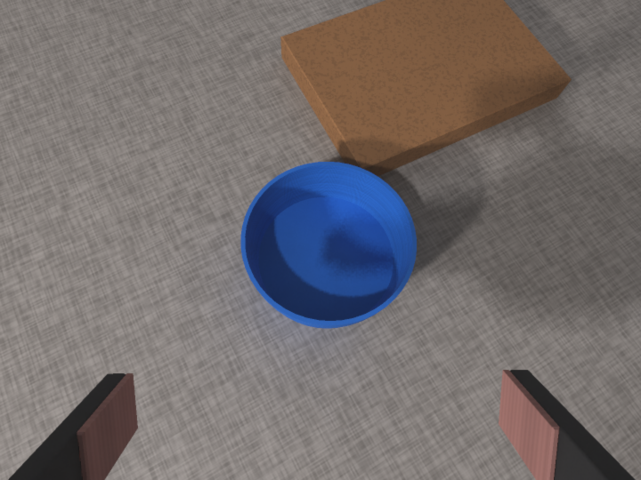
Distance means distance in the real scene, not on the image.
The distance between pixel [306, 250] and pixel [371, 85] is 11.9 centimetres.
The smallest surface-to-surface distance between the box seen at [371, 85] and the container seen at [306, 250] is 1.2 centimetres.
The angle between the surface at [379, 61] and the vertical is 90 degrees.
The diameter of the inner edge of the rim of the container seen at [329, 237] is 8.8 centimetres.
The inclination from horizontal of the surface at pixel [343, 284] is 0 degrees.
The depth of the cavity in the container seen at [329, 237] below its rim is 3.1 centimetres.
